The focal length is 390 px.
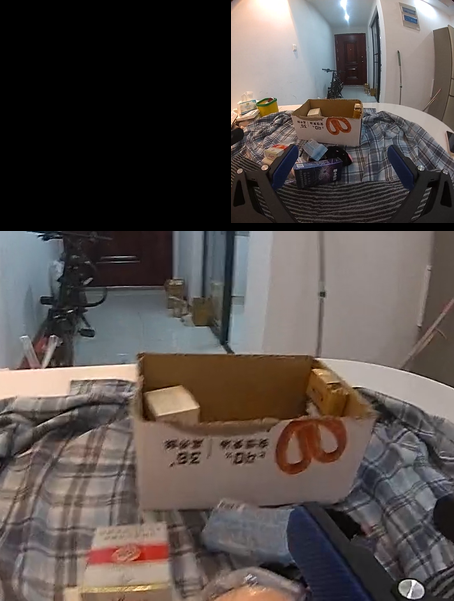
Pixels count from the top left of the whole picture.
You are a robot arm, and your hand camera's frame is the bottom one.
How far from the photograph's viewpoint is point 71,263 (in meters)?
2.198

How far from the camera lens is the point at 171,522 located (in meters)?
0.330

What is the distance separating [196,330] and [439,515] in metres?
3.006

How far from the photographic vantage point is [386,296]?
1.822 m

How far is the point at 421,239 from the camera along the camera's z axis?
1726mm

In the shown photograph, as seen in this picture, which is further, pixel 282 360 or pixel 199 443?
pixel 282 360

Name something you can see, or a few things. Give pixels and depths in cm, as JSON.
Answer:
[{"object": "red-and-white carton", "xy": [126, 547], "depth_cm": 26.0}, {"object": "cream carton", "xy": [123, 595], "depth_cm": 21.2}]

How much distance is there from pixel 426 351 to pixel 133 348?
6.176ft

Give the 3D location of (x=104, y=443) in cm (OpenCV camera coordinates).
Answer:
(-13.5, 3.1, 41.8)

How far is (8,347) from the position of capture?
1829mm

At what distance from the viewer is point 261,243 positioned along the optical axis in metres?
1.665

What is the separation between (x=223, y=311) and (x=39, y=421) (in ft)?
8.208

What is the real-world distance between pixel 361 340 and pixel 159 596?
1.897m

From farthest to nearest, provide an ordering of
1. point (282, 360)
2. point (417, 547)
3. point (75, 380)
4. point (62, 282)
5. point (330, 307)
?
point (62, 282)
point (330, 307)
point (75, 380)
point (282, 360)
point (417, 547)

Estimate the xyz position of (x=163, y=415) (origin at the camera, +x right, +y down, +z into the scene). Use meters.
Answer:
(-0.061, 0.000, 0.373)

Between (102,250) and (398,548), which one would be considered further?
(102,250)

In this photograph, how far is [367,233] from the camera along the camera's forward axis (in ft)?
5.365

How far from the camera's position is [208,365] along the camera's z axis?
0.420 meters
